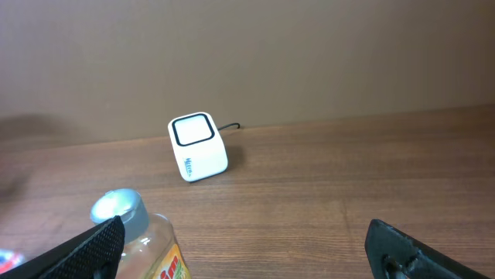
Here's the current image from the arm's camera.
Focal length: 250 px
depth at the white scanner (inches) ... 17.8
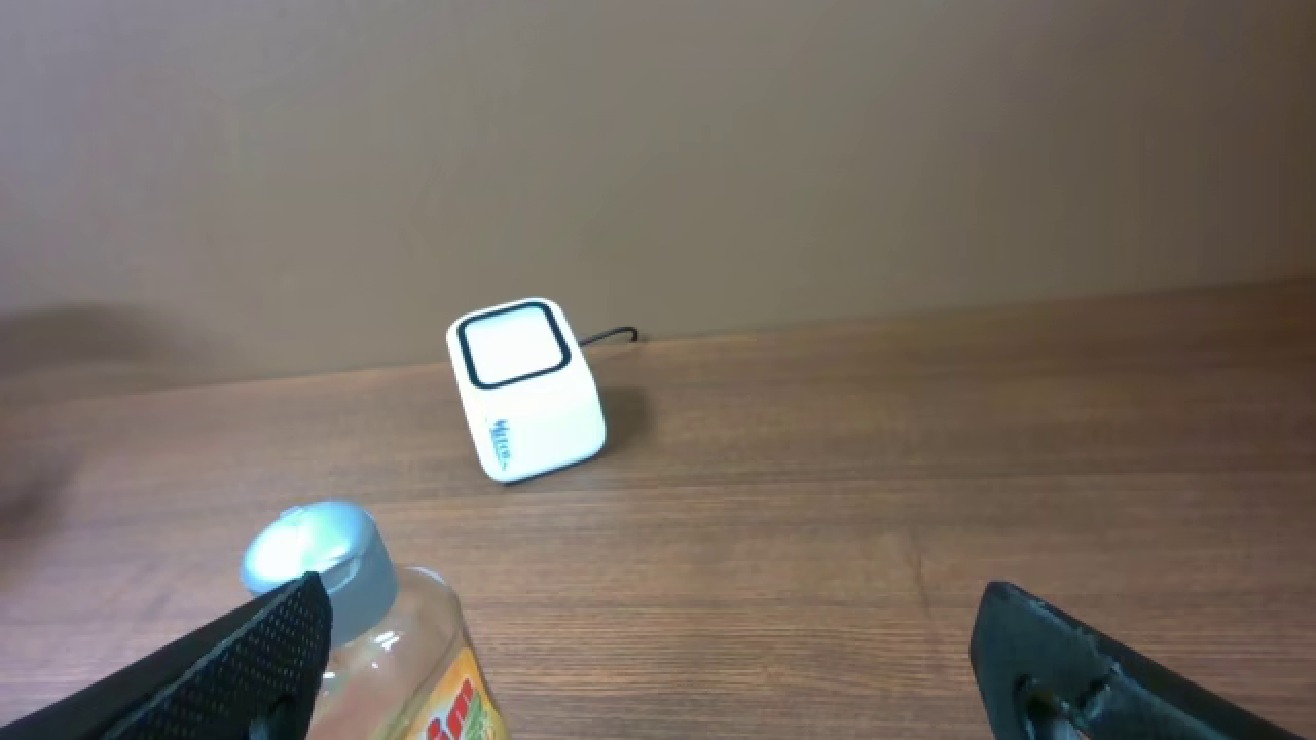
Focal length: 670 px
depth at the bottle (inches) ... 6.7
